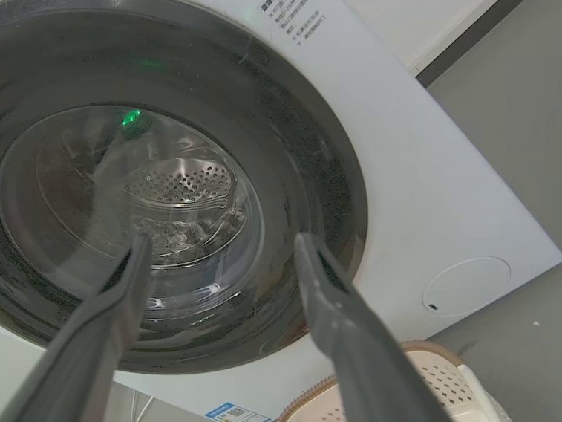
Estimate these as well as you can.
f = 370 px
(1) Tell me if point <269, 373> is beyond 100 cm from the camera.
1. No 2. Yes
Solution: 1
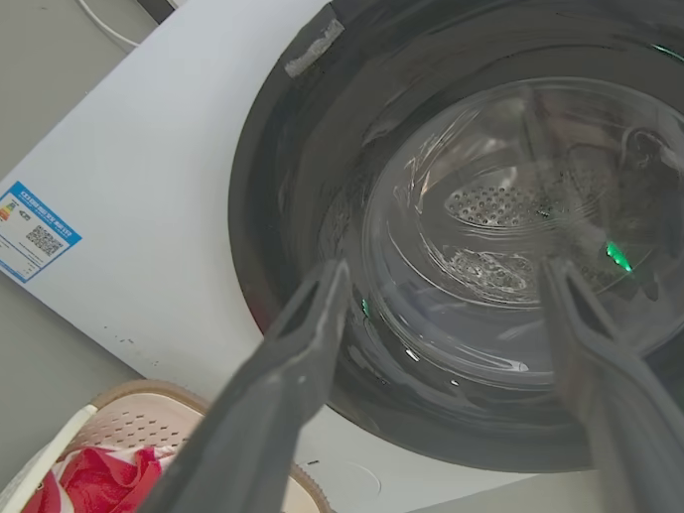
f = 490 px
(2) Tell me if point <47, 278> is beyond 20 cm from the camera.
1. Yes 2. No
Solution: 1
